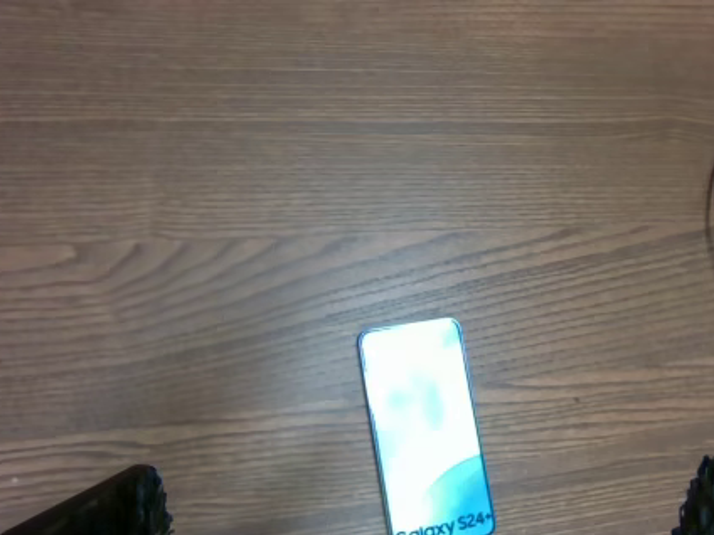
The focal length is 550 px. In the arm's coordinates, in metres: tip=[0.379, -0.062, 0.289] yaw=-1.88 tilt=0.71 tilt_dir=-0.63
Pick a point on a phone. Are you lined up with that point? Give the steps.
Phone: at (420, 394)
Going straight down, the gripper lands at: (317, 437)
Error right in the image ~ 0.070 m
Error up in the image ~ 0.031 m
Image right, in the arm's axes = (cos(yaw), sin(yaw)) = (cos(-1.88), sin(-1.88)) = (-0.304, -0.953)
Image up, in the arm's axes = (-sin(yaw), cos(yaw)) = (0.953, -0.304)
Move = error right * image right + error up * image up = 0.070 * (-0.304, -0.953) + 0.031 * (0.953, -0.304) = (0.008, -0.076) m
Target = tip + move = (0.379, -0.062) + (0.008, -0.076) = (0.387, -0.138) m
Distance to move = sqrt(0.008**2 + (-0.076)**2) = 0.076 m
Lined up (within 0.02 m)? 0.076 >= 0.02, so no
